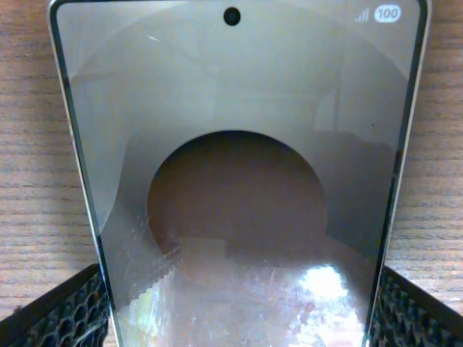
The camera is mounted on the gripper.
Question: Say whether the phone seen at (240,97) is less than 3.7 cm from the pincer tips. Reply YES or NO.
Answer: NO

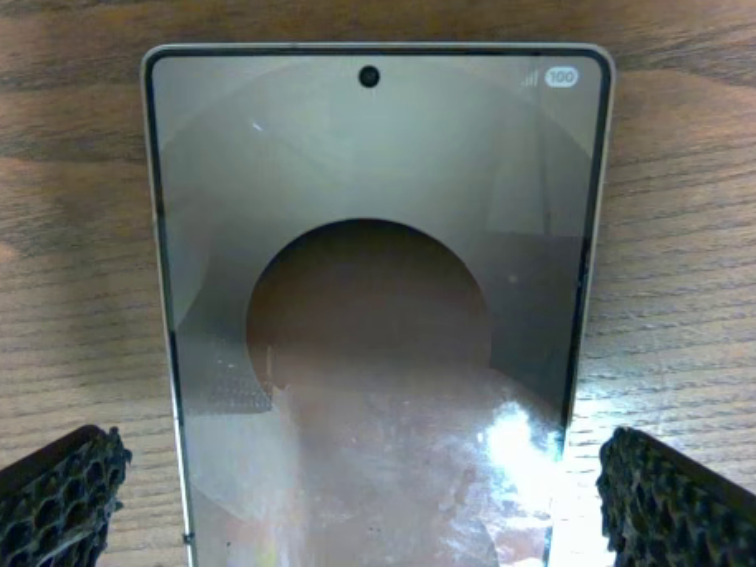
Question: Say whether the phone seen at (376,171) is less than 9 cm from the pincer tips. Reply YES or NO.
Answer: YES

